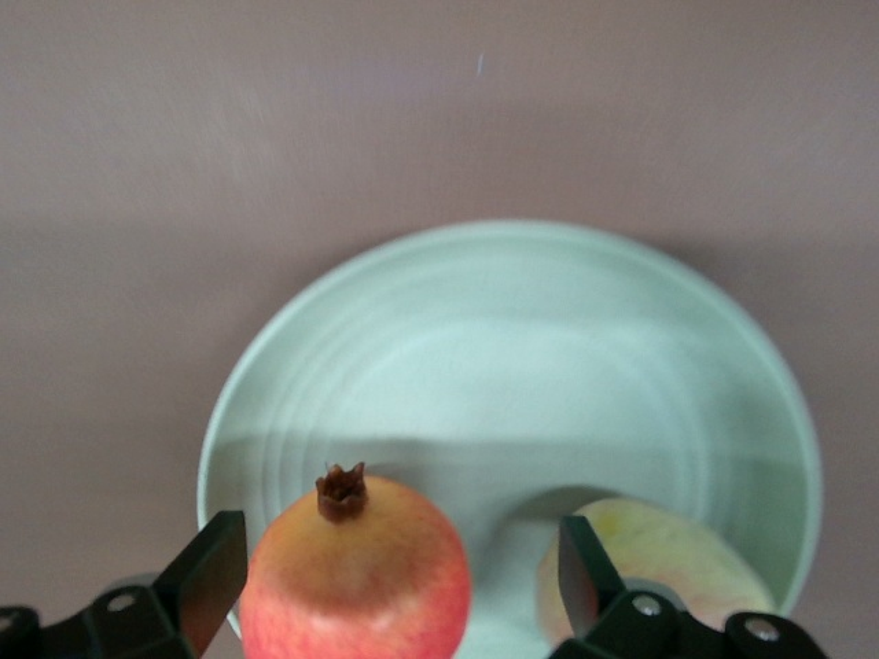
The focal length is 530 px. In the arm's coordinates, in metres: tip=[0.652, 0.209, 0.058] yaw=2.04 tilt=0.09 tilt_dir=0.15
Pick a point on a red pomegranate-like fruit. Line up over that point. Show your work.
Red pomegranate-like fruit: pixel (359, 573)
Going straight down, the gripper lands at: (410, 508)
Offset right in the image ≈ -0.013 m
Offset up in the image ≈ -0.009 m
Image right, in the arm's axes = (cos(yaw), sin(yaw)) = (cos(2.04), sin(2.04)) = (-0.452, 0.892)
Image up, in the arm's axes = (-sin(yaw), cos(yaw)) = (-0.892, -0.452)
Move = offset right * image right + offset up * image up = -0.013 * (-0.452, 0.892) + (-0.009) * (-0.892, -0.452) = (0.014, -0.008) m
Target = tip + move = (0.652, 0.209) + (0.014, -0.008) = (0.666, 0.201) m
Length of the move = sqrt(0.014^2 + (-0.008)^2) = 0.016 m
Already lined up (within 0.02 m)? 0.016 < 0.02, so yes
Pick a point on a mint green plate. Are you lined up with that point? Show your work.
Mint green plate: pixel (519, 370)
Going straight down, the gripper lands at: (410, 508)
Offset right in the image ≈ 0.041 m
Offset up in the image ≈ 0.034 m
Image right, in the arm's axes = (cos(yaw), sin(yaw)) = (cos(2.04), sin(2.04)) = (-0.452, 0.892)
Image up, in the arm's axes = (-sin(yaw), cos(yaw)) = (-0.892, -0.452)
Move = offset right * image right + offset up * image up = 0.041 * (-0.452, 0.892) + 0.034 * (-0.892, -0.452) = (-0.049, 0.021) m
Target = tip + move = (0.652, 0.209) + (-0.049, 0.021) = (0.603, 0.230) m
Length of the move = sqrt((-0.049)^2 + 0.021^2) = 0.053 m
Lined up (within 0.02 m)? 0.053 >= 0.02, so no
